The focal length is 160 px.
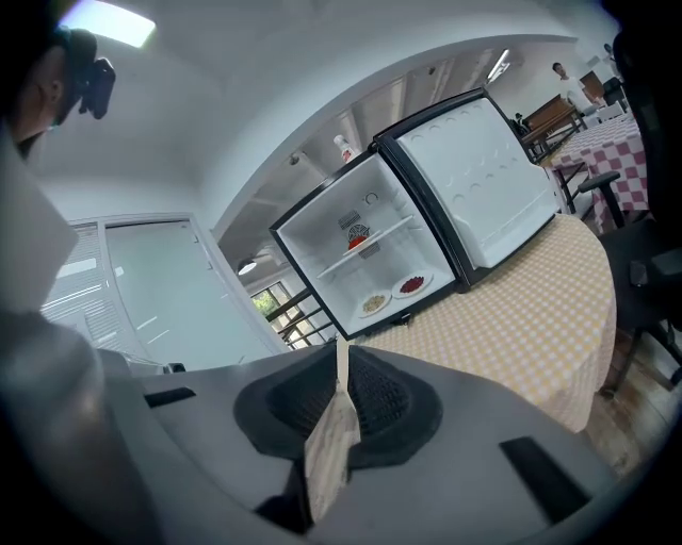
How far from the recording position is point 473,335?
0.274m

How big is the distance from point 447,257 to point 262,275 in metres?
4.932

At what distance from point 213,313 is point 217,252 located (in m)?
0.674

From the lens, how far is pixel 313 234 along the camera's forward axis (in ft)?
2.141

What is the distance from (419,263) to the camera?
2.035ft

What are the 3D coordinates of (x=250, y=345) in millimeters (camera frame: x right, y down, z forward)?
(-925, 759, 1422)

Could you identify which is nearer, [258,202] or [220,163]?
[220,163]

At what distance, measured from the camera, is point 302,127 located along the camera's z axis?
3.624 ft

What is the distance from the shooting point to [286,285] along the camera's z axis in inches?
192.99

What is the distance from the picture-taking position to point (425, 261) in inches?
23.46

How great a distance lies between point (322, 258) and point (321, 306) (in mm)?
223

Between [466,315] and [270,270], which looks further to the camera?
[270,270]

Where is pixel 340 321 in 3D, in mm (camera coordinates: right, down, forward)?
(-6, 173, 527)

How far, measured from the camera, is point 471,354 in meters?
0.243

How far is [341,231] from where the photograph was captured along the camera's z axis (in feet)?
2.166

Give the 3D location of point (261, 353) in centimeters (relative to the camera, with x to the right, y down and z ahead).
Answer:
(-83.3, 86.2, 145.8)

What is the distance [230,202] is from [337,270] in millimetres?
1505

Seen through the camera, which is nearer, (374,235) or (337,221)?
(374,235)

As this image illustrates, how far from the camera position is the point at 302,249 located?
55.8 cm

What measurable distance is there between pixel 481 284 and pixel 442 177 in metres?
0.313

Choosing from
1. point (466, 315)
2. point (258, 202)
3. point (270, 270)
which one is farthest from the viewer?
point (270, 270)

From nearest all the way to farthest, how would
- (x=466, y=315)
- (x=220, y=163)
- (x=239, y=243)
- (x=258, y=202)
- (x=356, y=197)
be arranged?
1. (x=466, y=315)
2. (x=356, y=197)
3. (x=220, y=163)
4. (x=258, y=202)
5. (x=239, y=243)

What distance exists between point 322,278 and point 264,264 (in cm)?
463.9
